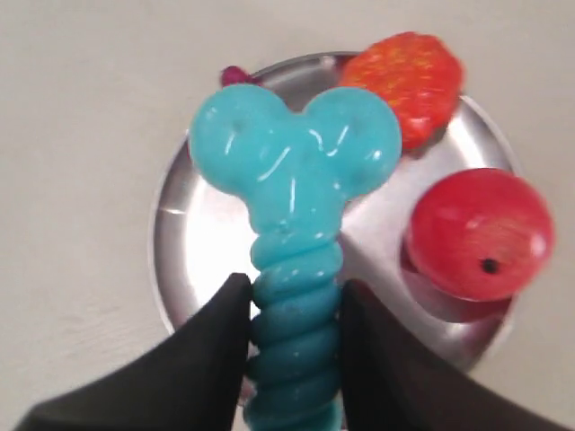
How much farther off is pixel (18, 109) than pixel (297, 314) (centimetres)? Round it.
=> 25cm
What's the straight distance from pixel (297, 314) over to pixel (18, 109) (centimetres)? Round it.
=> 34cm
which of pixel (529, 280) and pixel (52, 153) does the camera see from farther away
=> Pixel (52, 153)
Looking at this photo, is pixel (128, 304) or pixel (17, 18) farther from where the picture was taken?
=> Pixel (17, 18)
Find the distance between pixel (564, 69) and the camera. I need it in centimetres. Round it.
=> 34cm
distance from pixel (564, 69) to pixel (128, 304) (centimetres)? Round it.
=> 37cm
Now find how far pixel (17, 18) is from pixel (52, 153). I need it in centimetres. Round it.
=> 13cm
